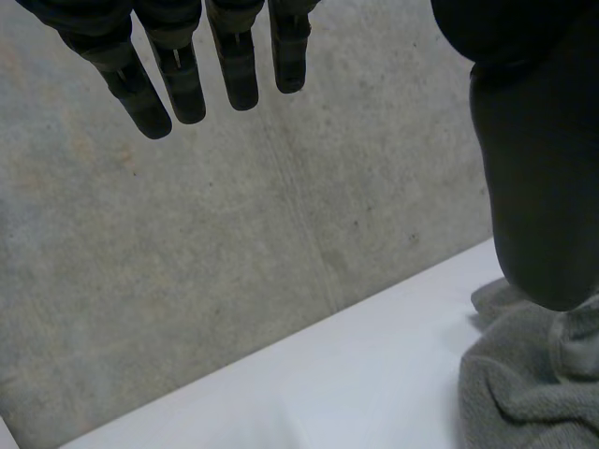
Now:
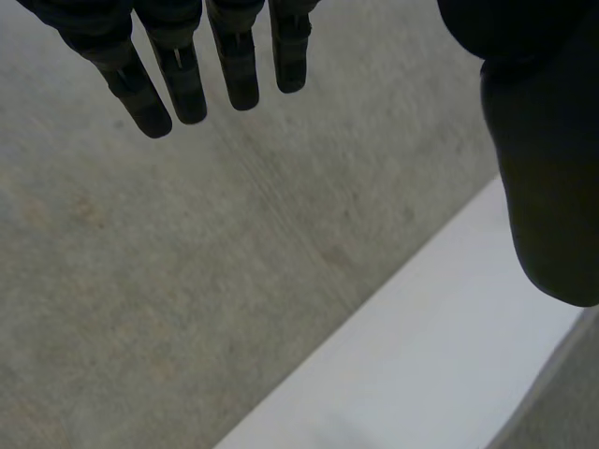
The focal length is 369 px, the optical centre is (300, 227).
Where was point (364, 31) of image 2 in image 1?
[427, 54]
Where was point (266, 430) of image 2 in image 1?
[225, 390]
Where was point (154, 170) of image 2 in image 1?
[193, 137]
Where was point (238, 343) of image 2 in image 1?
[224, 309]
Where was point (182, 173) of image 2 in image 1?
[217, 146]
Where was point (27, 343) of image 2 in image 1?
[50, 256]
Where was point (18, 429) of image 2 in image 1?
[27, 323]
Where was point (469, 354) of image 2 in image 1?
[410, 386]
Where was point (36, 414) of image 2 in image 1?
[44, 316]
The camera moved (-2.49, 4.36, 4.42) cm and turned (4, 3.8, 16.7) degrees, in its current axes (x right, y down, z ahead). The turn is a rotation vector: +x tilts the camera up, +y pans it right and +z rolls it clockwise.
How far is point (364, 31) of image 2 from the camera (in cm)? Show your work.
Match in image 1: (427, 54)
Lens distortion: small
Corrected for the turn = (427, 54) rotated by (-4, -3.8, -16.7) degrees = (349, 63)
Parallax in y = 63 − 31 = 32 px
Pixels from centre = 63 − 227 = -164 px
Depth = (focal length × move down − pixels from centre × move ahead) ÷ parallax = (369 × 4.36 − (-164) × 4.42) ÷ 32 = (1608.84 − (-724.88)) ÷ 32 = 2333.72 ÷ 32 = 72.9 cm
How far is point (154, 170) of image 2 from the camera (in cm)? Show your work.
Match in image 1: (193, 137)
Lens distortion: small
Corrected for the turn = (193, 137) rotated by (-4, -3.8, -16.7) degrees = (150, 200)
Parallax in y = 200 − 170 = 30 px
Pixels from centre = 200 − 227 = -27 px
Depth = (focal length × move down − pixels from centre × move ahead) ÷ parallax = (369 × 4.36 − (-27) × 4.42) ÷ 30 = (1608.84 − (-119.34)) ÷ 30 = 1728.18 ÷ 30 = 57.6 cm
